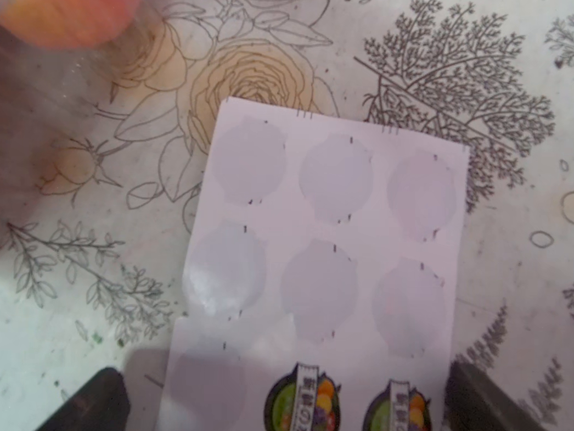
Does the end effector need a leftward or rightward shift to align with the white sticker sheet at pixel <335, 228>?
1. right
2. left
-> 1. right
Determine the vertical component, in the gripper camera image, of the white sticker sheet at pixel <335, 228>'s offset from the gripper's pointing line.
1. 2.9 centimetres up
2. 2.9 centimetres down
-> 1. 2.9 centimetres up
Suppose you drive the end effector forward by 1 centimetre. Would you still come up short of the white sticker sheet at pixel <335, 228>?
1. Yes
2. No
-> 1. Yes
